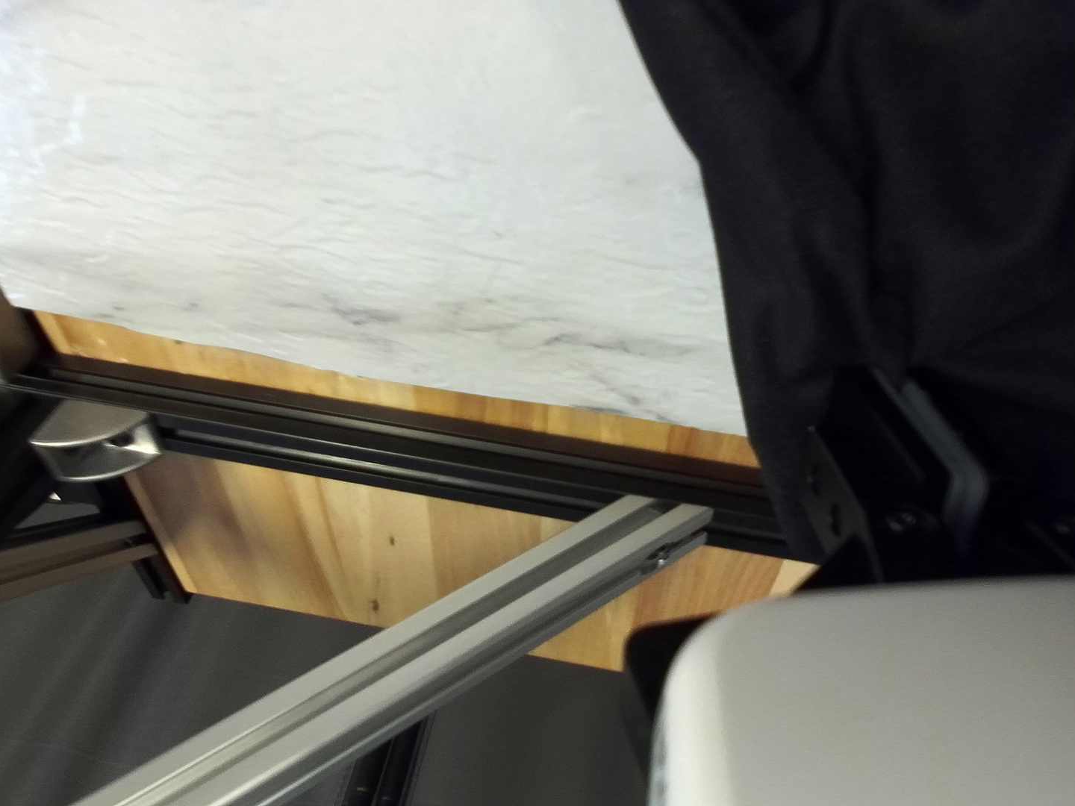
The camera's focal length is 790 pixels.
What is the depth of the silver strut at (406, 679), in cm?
21.0
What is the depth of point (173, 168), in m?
0.205
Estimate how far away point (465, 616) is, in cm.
21.6
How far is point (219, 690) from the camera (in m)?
0.703
